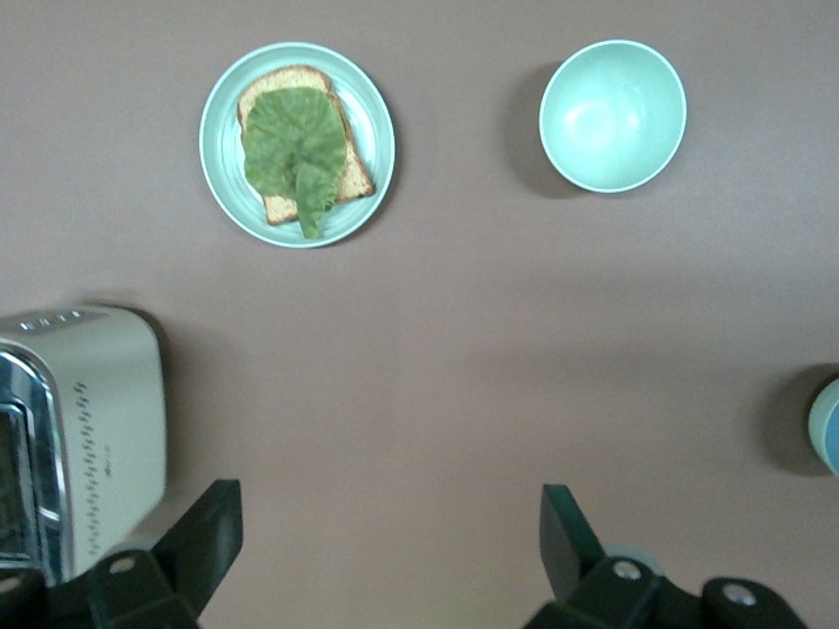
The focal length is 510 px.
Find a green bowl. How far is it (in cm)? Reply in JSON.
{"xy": [612, 112], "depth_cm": 50.8}
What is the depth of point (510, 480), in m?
0.60
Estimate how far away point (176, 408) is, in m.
0.60
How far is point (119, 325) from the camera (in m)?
0.52
